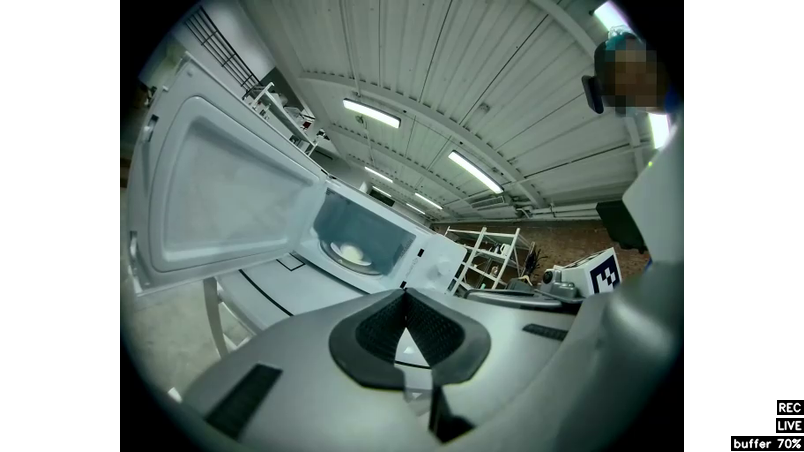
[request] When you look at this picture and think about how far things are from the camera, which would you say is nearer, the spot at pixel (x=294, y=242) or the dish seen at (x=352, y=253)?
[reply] The spot at pixel (x=294, y=242)
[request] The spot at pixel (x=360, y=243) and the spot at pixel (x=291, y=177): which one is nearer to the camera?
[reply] The spot at pixel (x=291, y=177)
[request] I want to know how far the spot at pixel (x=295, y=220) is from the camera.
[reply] ~27.6 centimetres
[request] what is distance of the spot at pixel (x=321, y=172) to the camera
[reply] ~27.8 centimetres
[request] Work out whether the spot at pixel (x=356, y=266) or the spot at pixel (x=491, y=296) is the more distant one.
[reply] The spot at pixel (x=356, y=266)
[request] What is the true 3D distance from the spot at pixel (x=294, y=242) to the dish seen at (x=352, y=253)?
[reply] ~17.9 centimetres
